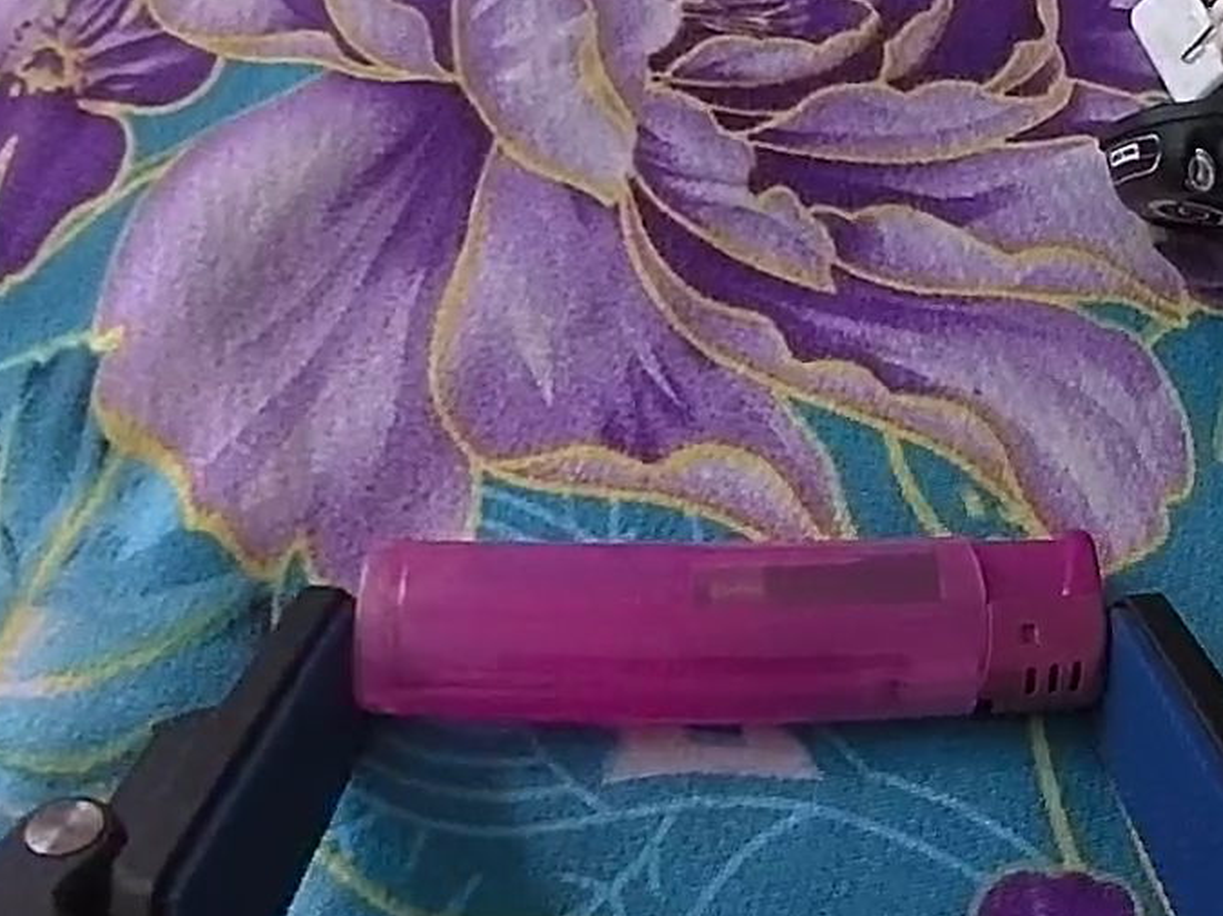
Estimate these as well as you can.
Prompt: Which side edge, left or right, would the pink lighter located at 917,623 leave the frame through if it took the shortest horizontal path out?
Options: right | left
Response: right

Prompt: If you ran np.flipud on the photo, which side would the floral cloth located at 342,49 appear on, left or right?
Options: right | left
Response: left

